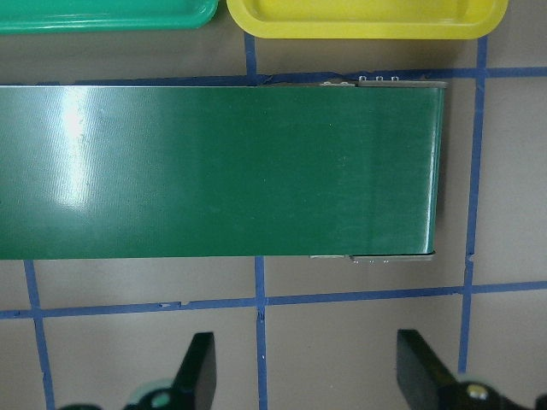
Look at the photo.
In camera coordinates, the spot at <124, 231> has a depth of 35 cm.
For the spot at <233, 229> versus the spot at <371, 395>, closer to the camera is the spot at <233, 229>.
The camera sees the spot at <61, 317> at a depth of 44 cm.
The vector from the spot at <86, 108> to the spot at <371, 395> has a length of 44 cm.
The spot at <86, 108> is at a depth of 33 cm.
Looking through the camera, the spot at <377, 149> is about 35 cm away.
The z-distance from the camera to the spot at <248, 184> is 35 cm.
